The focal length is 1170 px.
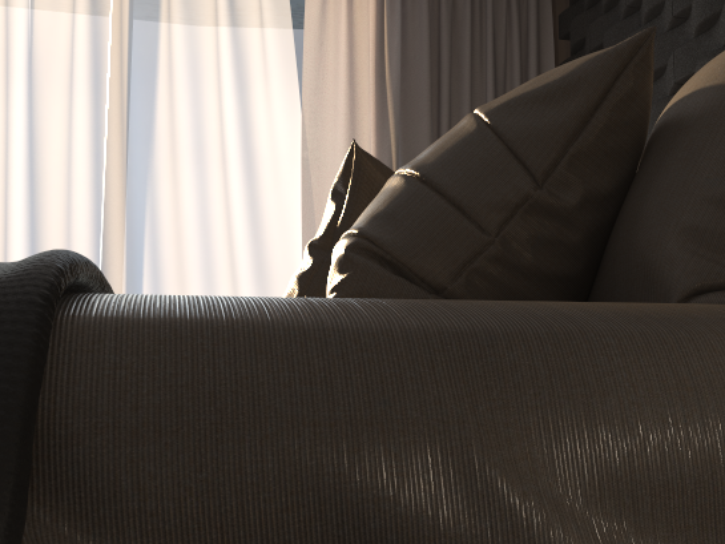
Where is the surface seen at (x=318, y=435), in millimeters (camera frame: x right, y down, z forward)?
(-27, 103, 748)

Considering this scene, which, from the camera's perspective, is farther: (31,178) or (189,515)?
(31,178)

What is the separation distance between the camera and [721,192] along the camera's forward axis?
1.29 metres

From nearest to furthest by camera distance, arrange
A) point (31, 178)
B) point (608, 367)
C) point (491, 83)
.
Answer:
point (608, 367) → point (31, 178) → point (491, 83)

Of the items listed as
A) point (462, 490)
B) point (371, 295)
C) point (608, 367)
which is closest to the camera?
point (462, 490)

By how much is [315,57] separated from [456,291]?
3048mm

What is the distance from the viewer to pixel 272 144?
14.1 ft

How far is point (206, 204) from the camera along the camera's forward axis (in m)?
4.20

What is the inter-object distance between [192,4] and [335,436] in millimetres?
3761

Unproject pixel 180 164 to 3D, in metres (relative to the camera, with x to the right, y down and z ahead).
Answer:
(-0.61, -0.37, 4.23)

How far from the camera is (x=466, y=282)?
1461 millimetres

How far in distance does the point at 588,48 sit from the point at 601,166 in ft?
9.12

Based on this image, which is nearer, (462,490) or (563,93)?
(462,490)

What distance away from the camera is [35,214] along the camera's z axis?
159 inches

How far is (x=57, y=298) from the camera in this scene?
793 millimetres

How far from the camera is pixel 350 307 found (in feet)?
2.89

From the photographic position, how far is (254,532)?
0.74 meters

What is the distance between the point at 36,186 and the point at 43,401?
3.42 metres

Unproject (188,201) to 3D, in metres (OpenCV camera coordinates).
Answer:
(-0.58, -0.24, 4.22)

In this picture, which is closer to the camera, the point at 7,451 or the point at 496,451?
the point at 7,451

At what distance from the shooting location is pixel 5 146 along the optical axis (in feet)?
13.3

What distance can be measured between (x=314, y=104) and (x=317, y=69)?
132 millimetres

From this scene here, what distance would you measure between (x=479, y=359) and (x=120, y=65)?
3581 millimetres
